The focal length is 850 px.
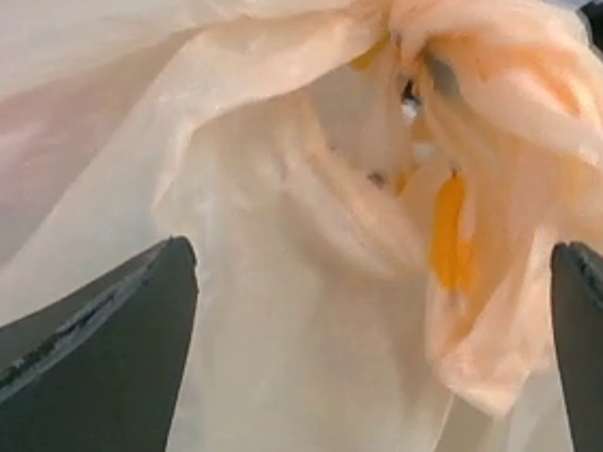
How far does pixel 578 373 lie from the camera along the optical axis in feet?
0.410

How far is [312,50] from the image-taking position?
198 millimetres

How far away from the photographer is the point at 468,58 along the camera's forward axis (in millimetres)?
195

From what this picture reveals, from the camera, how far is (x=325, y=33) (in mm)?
200

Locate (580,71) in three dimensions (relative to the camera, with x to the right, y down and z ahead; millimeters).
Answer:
(63, -35, 182)

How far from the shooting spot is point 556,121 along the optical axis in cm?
18.3

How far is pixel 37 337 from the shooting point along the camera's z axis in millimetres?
102

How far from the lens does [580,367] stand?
0.405 ft

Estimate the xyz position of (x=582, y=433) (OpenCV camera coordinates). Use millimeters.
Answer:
(41, 31, 122)

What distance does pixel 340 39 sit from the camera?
20.2 centimetres

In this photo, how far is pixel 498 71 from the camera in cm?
19.0
